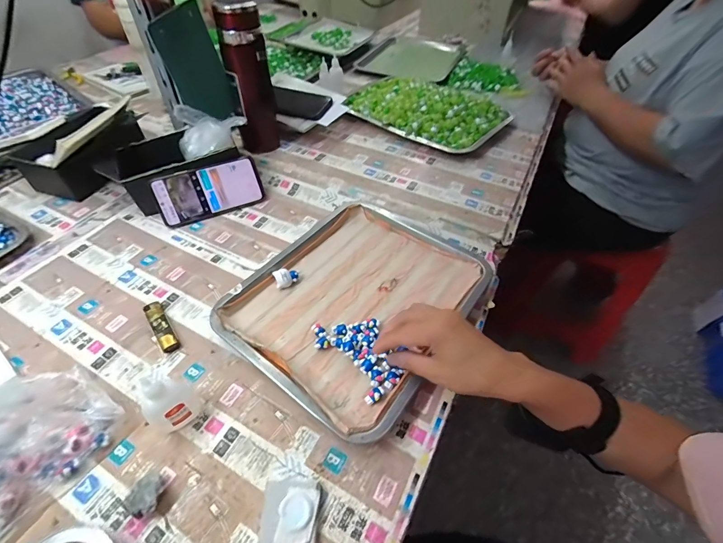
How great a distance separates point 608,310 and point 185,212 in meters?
1.25

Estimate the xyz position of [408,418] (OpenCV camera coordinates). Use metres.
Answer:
(0.050, 0.158, 0.376)

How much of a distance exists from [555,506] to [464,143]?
909mm

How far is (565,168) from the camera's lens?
79.1 cm

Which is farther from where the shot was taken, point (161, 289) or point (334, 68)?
point (334, 68)

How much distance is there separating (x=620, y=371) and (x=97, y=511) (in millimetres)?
1328

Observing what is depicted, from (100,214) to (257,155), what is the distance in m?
0.28

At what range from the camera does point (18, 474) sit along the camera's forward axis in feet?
1.03

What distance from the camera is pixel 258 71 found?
22.35 inches

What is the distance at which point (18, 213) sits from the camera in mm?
573

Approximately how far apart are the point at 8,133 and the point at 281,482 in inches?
33.40

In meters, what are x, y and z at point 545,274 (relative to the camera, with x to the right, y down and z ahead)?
(0.597, 0.011, 1.136)

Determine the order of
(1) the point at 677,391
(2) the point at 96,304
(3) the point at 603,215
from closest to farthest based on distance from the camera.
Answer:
(2) the point at 96,304 < (3) the point at 603,215 < (1) the point at 677,391

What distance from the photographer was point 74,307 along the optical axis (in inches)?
18.02

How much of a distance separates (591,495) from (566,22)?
4.501 feet

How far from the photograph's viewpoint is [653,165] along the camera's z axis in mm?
633

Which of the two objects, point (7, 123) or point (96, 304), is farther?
point (7, 123)

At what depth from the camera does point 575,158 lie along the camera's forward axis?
0.77 meters

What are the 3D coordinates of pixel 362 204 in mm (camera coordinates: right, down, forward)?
(1, -112, 580)

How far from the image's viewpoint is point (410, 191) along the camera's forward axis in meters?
0.60

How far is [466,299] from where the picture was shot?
0.45 metres

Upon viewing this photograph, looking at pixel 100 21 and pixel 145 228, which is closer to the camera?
pixel 145 228

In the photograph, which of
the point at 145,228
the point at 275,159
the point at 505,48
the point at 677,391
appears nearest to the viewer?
the point at 145,228
